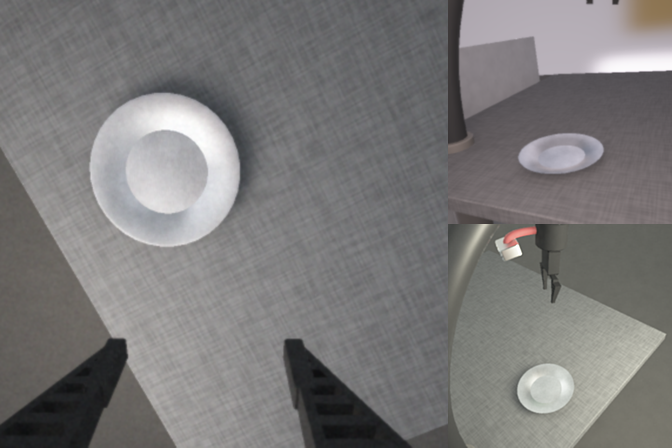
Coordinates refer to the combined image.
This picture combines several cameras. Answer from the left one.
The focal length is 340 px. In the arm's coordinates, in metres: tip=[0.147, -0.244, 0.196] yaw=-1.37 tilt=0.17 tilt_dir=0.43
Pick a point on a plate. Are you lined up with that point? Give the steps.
Plate: pixel (165, 169)
Going straight down, the gripper lands at: (231, 226)
Error right in the picture ≈ -0.076 m
Error up in the picture ≈ 0.066 m
Picture right, in the arm's axes = (cos(yaw), sin(yaw)) = (cos(-1.37), sin(-1.37)) = (0.199, -0.980)
Picture up, in the arm's axes = (-sin(yaw), cos(yaw)) = (0.980, 0.199)
Move = error right × picture right + error up × picture up = -0.076 × (0.199, -0.980) + 0.066 × (0.980, 0.199) = (0.050, 0.088) m
Goal = tip + move = (0.147, -0.244) + (0.050, 0.088) = (0.197, -0.156) m
Distance to move = √(0.050² + 0.088²) = 0.101 m
Lined up (within 0.02 m)? 0.101 ≥ 0.02, so no
